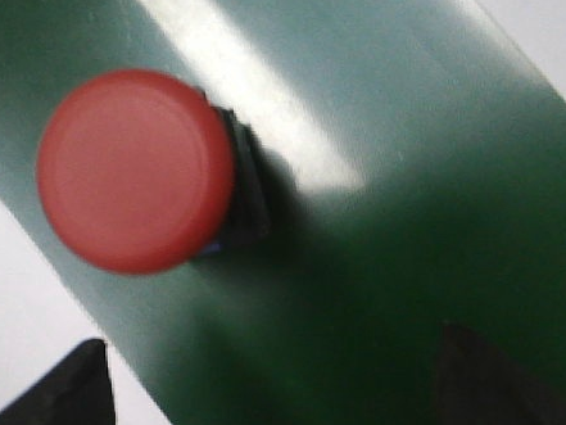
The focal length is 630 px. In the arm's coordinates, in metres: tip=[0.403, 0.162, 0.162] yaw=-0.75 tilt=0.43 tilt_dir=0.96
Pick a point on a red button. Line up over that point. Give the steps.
Red button: at (136, 175)
Going straight down, the gripper lands at: (297, 331)
Offset right in the picture ~ -0.023 m
Offset up in the picture ~ 0.038 m
Picture right, in the arm's axes = (cos(yaw), sin(yaw)) = (cos(-0.75), sin(-0.75)) = (0.732, -0.682)
Picture up, in the arm's axes = (-sin(yaw), cos(yaw)) = (0.682, 0.732)
Move = offset right * picture right + offset up * picture up = -0.023 * (0.732, -0.682) + 0.038 * (0.682, 0.732) = (0.009, 0.044) m
Goal = tip + move = (0.403, 0.162) + (0.009, 0.044) = (0.412, 0.206) m
Length of the move = sqrt(0.009**2 + 0.044**2) = 0.045 m
Lined up to begin with (within 0.02 m)? 0.045 >= 0.02, so no
